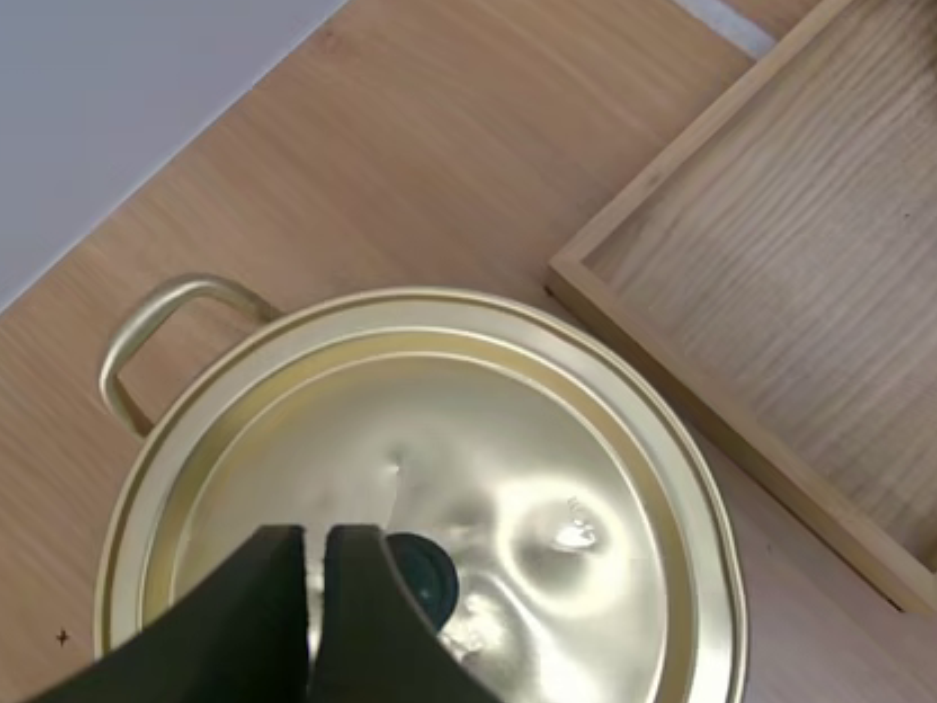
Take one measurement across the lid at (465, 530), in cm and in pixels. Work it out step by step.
True size: about 16.5 cm
Edge pixels: (155, 426), (745, 624)
Size in the image = sqrt((745 - 155)^2 + (624 - 426)^2) = 622 px
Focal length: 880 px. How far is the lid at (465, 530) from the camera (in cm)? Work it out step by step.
Depth = focal length * true size / size in the image = 880 * 16.5 / 622 = 23.3 cm
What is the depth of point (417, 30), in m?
0.36
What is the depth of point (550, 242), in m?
0.33
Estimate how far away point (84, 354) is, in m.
0.34
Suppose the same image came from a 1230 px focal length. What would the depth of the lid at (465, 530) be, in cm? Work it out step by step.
Depth = focal length * true size / size in the image = 1230 * 16.5 / 622 = 32.6 cm
